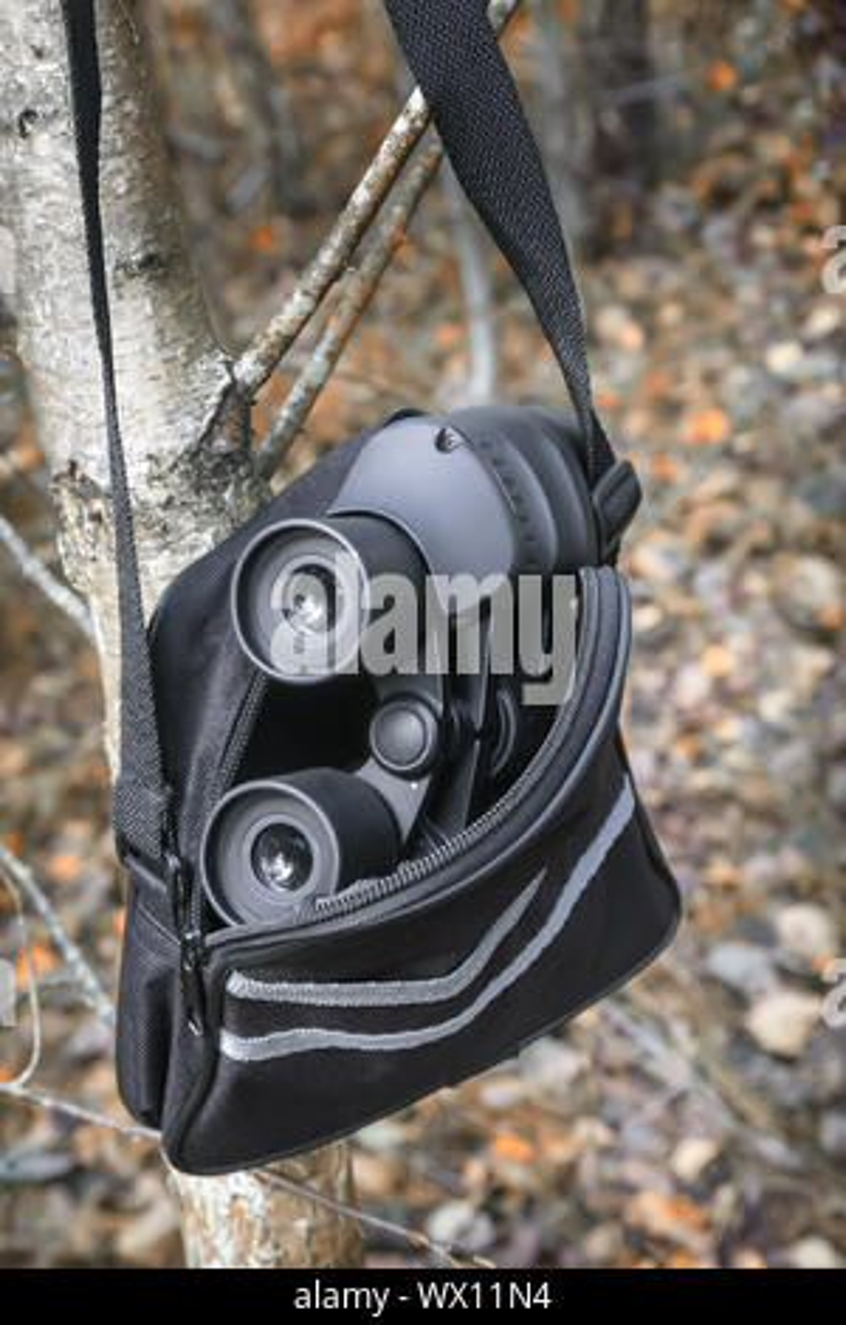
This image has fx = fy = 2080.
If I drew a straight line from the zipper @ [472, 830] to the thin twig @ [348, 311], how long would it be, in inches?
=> 7.8 inches
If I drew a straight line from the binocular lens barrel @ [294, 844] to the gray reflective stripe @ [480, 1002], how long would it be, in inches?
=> 3.1 inches
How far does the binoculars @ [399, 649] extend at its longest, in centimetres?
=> 17.1 centimetres
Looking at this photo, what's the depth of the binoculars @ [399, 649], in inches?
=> 24.5 inches
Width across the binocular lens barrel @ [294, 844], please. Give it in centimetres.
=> 3.7 centimetres
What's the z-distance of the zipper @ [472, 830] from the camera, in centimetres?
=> 60.9 centimetres
